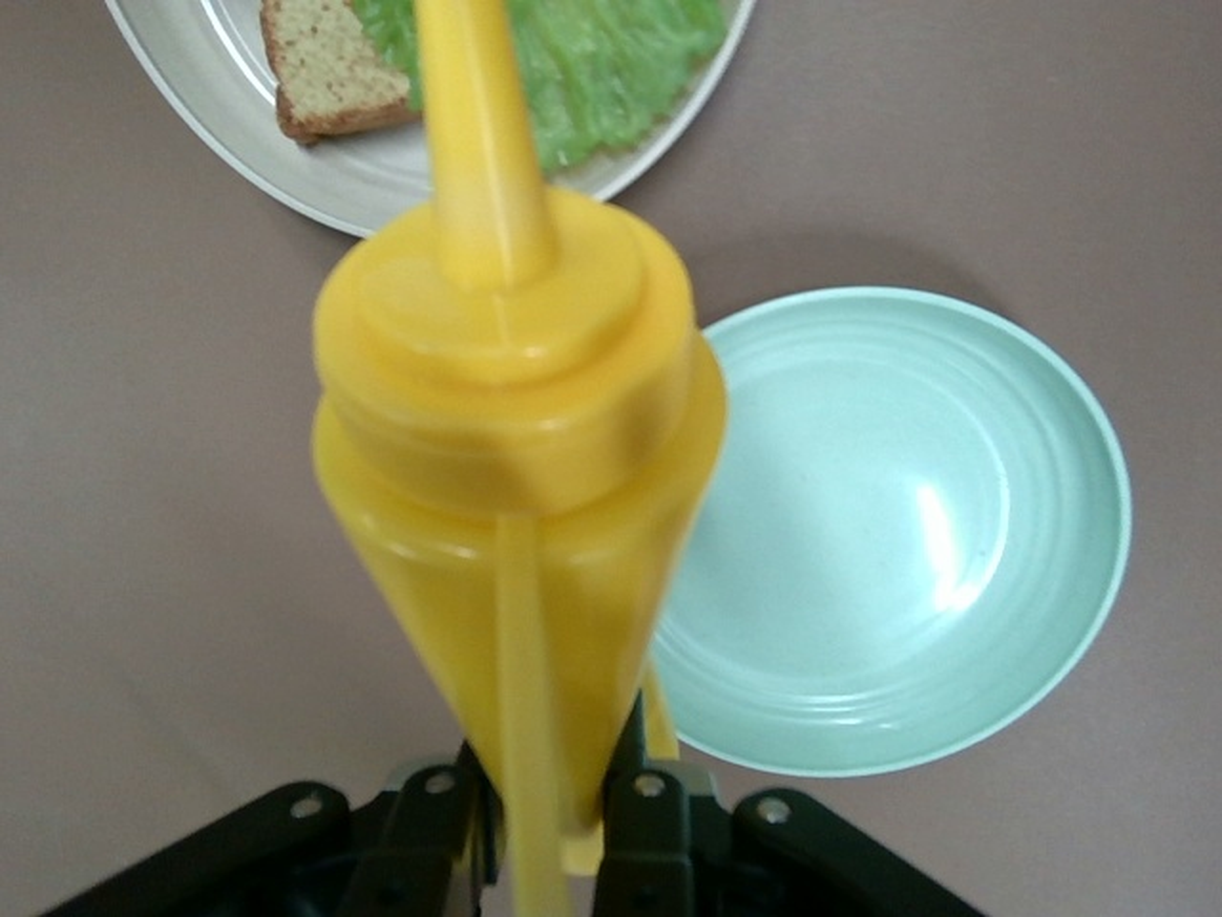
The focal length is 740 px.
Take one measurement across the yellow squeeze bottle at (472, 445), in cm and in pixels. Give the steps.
Actual span ≈ 4.2 cm
Edge pixels: (323, 397), (692, 516)
Span in pixels = √((692 − 323)² + (516 − 397)²) = 388 px
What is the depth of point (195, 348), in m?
0.28
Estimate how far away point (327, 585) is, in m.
0.32
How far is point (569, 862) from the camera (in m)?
0.12
